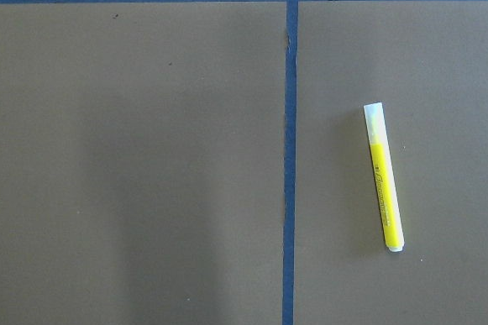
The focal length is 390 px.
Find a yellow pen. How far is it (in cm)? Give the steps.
Location: (384, 180)
Edge pixels: (372, 104), (396, 251)
Apparent size = √((396 − 372)² + (251 − 104)²) = 149 px
Actual size ≈ 13.3 cm
Distance = focal length × actual size ÷ apparent size = 390 × 13.3 ÷ 149 = 34.8 cm
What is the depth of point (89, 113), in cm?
35.7
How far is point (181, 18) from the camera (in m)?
0.349
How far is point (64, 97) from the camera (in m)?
0.357
